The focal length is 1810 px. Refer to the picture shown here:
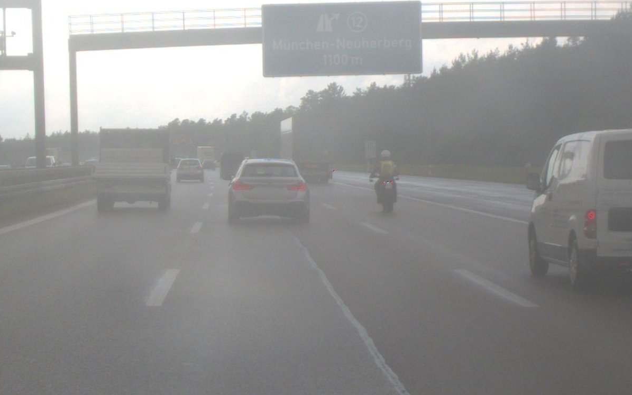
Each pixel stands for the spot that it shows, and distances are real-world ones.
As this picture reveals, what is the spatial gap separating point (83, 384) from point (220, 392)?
35.3 inches

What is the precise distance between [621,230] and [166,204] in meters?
31.1

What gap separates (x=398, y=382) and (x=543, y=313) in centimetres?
707

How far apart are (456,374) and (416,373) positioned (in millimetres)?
298

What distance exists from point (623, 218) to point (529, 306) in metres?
1.36

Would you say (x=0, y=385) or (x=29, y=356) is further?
(x=29, y=356)

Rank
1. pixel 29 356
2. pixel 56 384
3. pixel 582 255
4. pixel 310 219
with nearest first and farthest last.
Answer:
pixel 56 384, pixel 29 356, pixel 582 255, pixel 310 219

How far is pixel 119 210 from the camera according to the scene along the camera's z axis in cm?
4878

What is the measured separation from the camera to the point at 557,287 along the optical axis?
741 inches

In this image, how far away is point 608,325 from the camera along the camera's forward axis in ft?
61.3

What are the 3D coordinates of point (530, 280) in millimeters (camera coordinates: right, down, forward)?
(2220, 854, 18859)

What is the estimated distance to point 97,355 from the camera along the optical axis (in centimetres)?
1348

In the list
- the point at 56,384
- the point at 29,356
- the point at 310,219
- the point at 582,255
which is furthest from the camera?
the point at 310,219

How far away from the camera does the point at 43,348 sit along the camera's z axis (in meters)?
14.1

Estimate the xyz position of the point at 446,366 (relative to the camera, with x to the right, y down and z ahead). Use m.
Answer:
(0.93, 1.20, 13.00)

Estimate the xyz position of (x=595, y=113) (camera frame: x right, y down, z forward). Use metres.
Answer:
(2.85, -0.85, 18.61)

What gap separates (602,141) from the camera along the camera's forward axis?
20535mm

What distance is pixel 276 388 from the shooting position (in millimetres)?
11700

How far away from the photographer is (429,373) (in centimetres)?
1252

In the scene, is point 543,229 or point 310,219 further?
point 310,219

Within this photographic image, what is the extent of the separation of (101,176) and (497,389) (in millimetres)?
37745

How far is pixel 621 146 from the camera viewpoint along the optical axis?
18.9 meters

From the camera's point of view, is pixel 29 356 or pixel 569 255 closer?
pixel 29 356
